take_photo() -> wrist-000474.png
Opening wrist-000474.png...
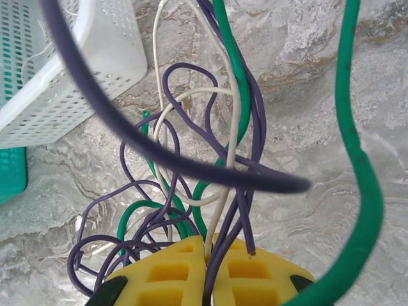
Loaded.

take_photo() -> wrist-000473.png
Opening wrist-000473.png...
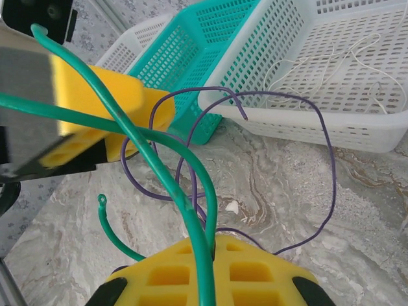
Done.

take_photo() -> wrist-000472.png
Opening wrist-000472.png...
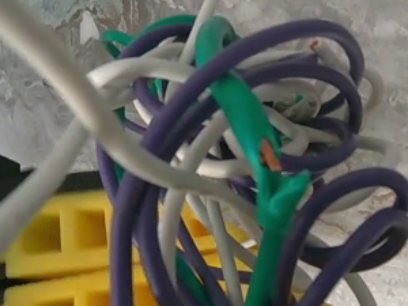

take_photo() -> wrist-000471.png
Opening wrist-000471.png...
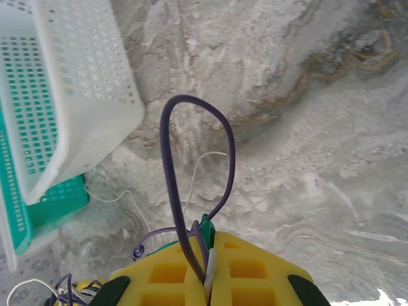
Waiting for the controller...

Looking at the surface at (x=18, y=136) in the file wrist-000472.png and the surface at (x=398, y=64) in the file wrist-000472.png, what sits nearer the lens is the surface at (x=398, y=64) in the file wrist-000472.png.
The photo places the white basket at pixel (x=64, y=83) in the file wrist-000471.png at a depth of 202 millimetres.
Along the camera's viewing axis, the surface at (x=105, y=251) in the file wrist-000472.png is 135 millimetres out.
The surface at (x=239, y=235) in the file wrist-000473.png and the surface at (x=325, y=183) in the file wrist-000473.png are 124 millimetres apart.
